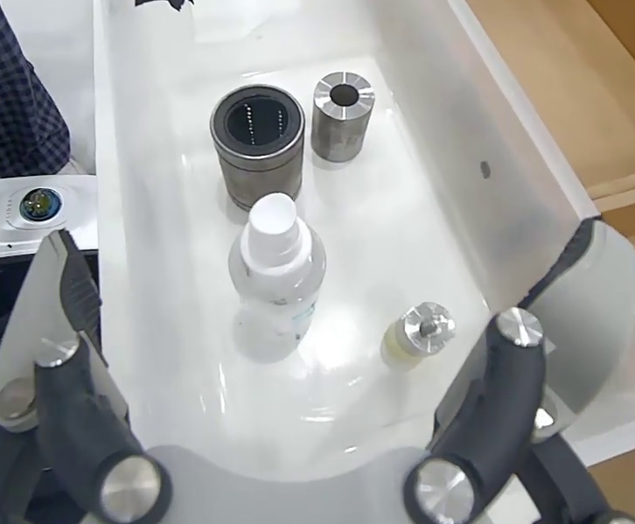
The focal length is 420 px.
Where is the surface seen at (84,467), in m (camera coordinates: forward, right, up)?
(0.067, -0.037, -0.032)

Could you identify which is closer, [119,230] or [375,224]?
[119,230]

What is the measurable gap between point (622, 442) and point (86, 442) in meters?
0.17

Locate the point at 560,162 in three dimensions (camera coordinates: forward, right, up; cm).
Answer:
(18.3, 10.8, 4.4)

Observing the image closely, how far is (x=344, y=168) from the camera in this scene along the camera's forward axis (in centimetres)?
28.8

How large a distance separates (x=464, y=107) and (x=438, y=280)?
0.347 feet

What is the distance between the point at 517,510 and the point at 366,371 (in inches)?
4.08

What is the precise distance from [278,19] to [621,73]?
0.29 metres

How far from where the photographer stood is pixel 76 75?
3.358 feet

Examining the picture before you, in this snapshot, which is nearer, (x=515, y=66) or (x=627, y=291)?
(x=627, y=291)

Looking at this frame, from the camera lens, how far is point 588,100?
31.3cm

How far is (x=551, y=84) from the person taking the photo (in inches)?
12.50

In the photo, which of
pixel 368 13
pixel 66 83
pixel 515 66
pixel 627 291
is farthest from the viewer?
pixel 66 83

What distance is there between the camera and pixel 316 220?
274 mm

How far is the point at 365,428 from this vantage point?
0.24 meters

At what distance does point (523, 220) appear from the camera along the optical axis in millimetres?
213

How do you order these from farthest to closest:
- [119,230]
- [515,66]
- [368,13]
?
1. [515,66]
2. [368,13]
3. [119,230]

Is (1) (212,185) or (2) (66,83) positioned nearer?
(1) (212,185)

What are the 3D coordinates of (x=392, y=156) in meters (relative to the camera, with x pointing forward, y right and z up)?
(0.292, 0.050, 0.074)

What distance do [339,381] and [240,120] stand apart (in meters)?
0.16

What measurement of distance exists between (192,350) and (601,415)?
200 millimetres

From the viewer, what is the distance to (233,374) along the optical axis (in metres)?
0.24

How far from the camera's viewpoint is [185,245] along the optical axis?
10.41 inches
